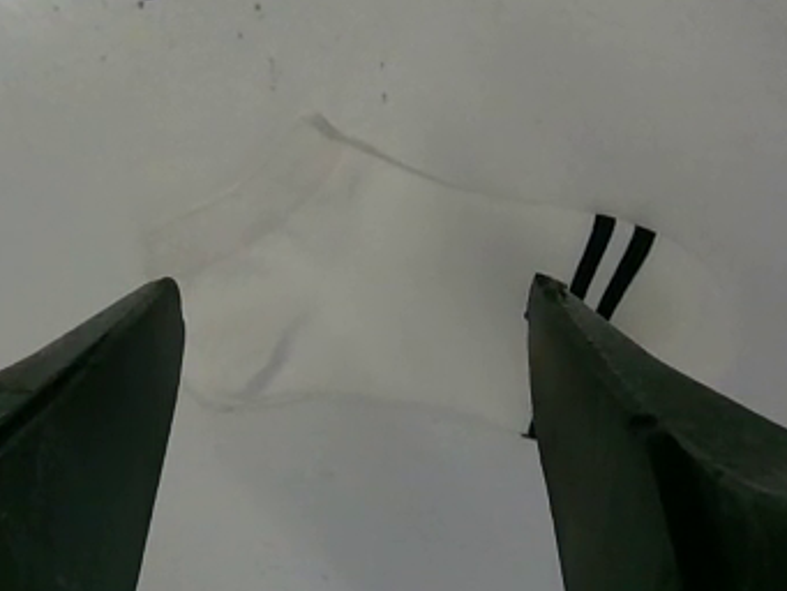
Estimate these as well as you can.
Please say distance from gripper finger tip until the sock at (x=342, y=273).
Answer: 5.8 inches.
